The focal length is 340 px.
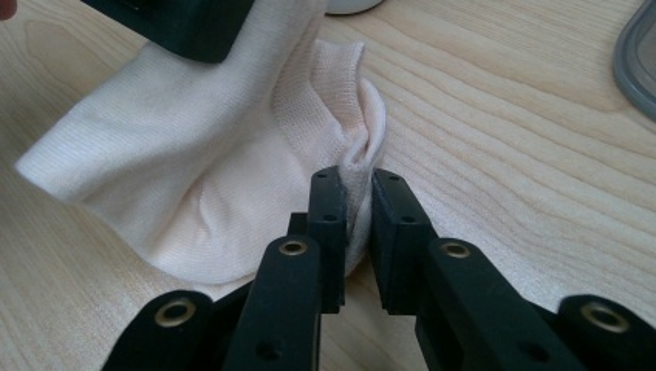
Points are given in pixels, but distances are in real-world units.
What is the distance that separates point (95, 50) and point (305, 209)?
0.506ft

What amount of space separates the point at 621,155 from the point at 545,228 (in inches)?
1.67

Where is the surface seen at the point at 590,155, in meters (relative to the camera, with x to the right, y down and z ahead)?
(0.094, -0.011, 0.119)

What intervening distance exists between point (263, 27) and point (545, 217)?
4.07 inches

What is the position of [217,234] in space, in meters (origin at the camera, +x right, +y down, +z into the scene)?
(-0.033, 0.015, 0.102)

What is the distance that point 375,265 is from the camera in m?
0.085

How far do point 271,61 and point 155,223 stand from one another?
0.181ft

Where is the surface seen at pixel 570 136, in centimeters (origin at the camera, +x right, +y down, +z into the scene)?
(9.0, -1.8, 12.3)

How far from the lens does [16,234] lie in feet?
0.410

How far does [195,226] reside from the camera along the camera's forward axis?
0.103 m

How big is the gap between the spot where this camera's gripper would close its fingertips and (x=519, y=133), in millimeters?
70

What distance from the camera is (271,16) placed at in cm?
7.1

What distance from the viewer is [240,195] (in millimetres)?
108

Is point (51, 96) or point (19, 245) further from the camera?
point (51, 96)

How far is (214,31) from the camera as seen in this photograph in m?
0.075

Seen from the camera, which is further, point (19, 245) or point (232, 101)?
point (19, 245)

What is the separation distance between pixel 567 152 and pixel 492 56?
5.3 cm

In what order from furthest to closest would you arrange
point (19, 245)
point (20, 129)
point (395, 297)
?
point (20, 129), point (19, 245), point (395, 297)

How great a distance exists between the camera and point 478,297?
5.4 cm

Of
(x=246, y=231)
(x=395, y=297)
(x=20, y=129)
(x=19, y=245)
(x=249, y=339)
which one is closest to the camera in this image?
(x=249, y=339)

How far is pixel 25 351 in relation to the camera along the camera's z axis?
4.12 inches

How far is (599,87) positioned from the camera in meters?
0.133

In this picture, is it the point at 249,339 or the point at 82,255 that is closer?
the point at 249,339

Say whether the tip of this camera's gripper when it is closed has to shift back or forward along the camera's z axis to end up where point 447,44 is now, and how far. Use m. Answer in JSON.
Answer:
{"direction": "forward", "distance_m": 0.040}

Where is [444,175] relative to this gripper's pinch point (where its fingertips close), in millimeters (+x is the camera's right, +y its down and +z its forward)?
(33, -10, 8)

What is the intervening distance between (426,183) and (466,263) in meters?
0.059

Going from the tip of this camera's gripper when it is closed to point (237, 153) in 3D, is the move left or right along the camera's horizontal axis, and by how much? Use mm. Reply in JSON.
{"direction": "left", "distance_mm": 39}
